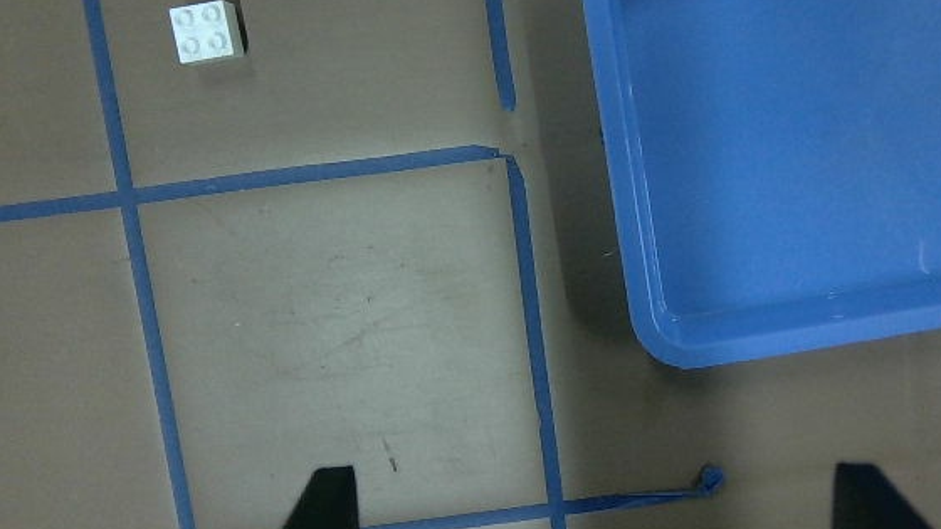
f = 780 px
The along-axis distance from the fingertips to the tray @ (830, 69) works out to 33.7 cm.
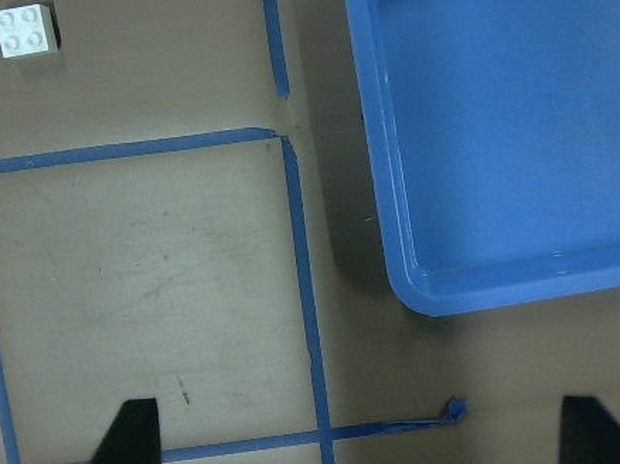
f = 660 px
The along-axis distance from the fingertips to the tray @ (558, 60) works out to 33.3 cm.
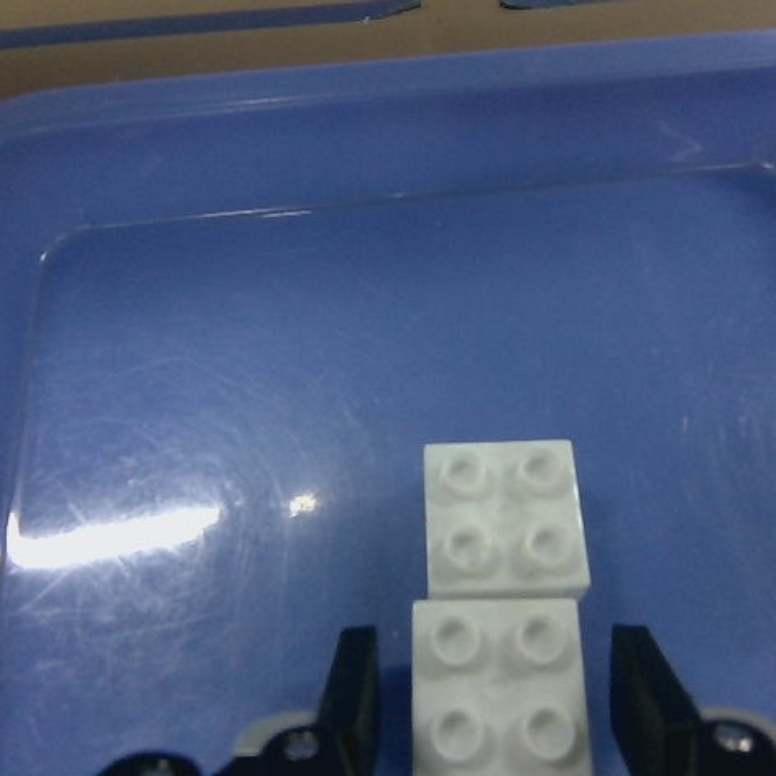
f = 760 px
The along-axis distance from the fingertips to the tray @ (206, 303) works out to 5.5 cm.
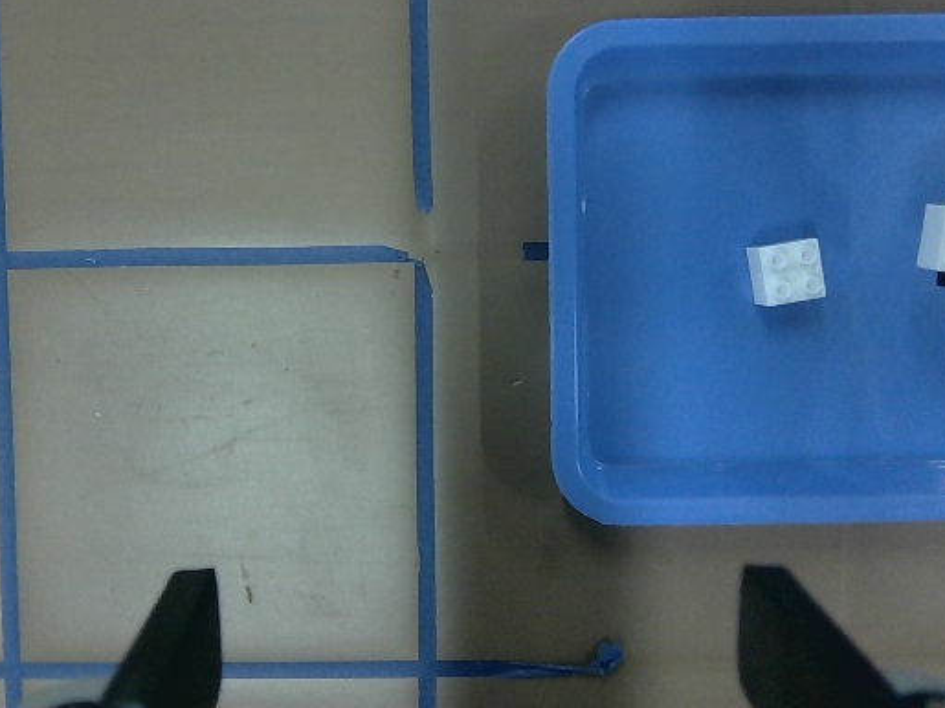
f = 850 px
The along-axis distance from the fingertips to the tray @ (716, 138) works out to 32.6 cm.
